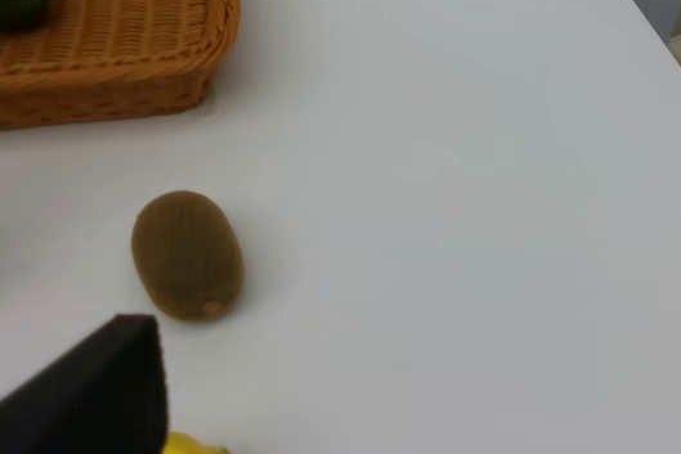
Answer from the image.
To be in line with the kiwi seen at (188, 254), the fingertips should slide four inches to the left.
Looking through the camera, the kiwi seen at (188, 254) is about sixteen inches away.
